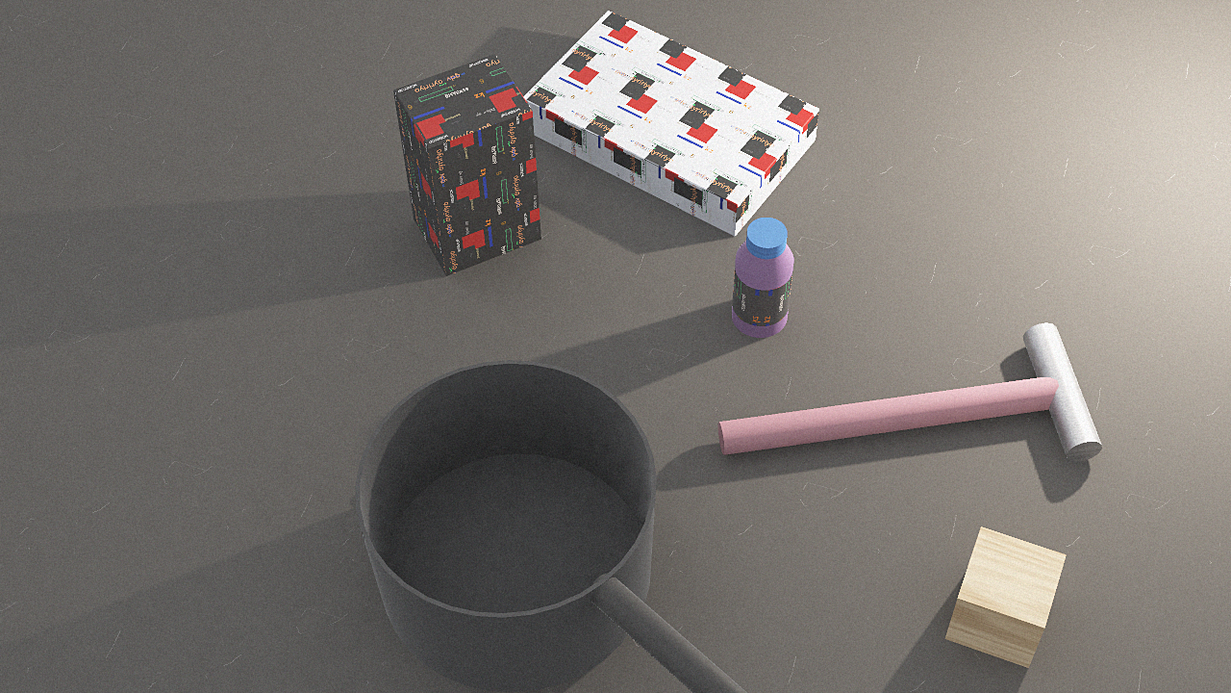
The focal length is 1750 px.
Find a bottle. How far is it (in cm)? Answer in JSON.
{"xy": [763, 279], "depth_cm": 131.7}
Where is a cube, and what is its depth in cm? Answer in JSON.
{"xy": [1005, 597], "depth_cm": 117.1}
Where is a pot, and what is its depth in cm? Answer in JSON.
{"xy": [517, 529], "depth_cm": 126.9}
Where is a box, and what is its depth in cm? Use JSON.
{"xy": [671, 121], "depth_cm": 145.8}
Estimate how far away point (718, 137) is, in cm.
144.7
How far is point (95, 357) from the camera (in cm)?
137.0
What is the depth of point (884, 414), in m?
1.30
